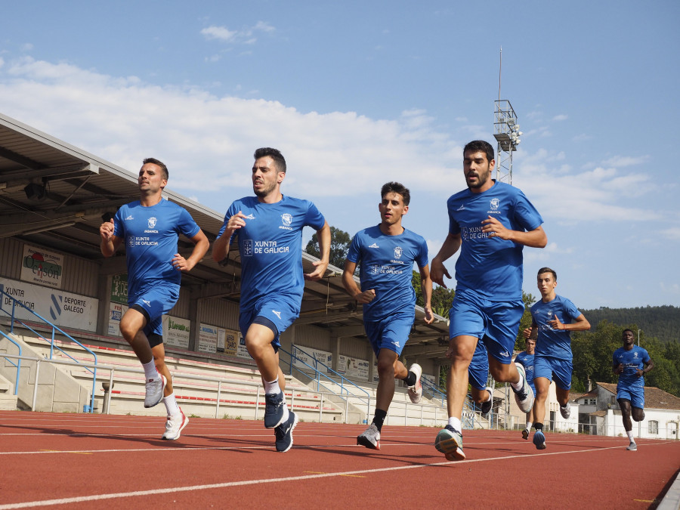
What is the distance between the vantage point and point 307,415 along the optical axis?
2434 centimetres

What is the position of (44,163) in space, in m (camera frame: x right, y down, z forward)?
(-6.50, -2.02, 15.83)

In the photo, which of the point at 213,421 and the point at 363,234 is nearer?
the point at 363,234

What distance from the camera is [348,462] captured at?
211 inches

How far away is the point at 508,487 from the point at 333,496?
1354mm

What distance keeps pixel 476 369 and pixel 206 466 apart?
357 cm

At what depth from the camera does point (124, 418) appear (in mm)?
13242

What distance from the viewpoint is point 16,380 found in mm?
15984

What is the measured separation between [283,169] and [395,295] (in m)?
1.88

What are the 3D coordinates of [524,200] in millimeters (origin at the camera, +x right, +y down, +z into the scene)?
(1561, -460, 6066)

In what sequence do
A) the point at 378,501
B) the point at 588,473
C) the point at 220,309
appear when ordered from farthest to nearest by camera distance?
the point at 220,309 > the point at 588,473 > the point at 378,501

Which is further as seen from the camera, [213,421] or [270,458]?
[213,421]

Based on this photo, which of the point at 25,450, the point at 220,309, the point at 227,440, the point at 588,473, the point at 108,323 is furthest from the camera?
the point at 220,309

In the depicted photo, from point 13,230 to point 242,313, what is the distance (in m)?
15.0

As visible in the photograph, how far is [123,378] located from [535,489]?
15599mm

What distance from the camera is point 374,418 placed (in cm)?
696

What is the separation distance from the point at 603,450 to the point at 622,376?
2.21m

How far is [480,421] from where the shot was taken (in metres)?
39.2

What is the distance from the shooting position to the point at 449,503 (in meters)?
3.40

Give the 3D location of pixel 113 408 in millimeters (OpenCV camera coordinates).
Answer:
(-5211, 3532, 16531)

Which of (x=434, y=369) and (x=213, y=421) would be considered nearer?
(x=213, y=421)

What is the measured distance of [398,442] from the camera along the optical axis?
931 cm

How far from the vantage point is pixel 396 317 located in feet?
23.9
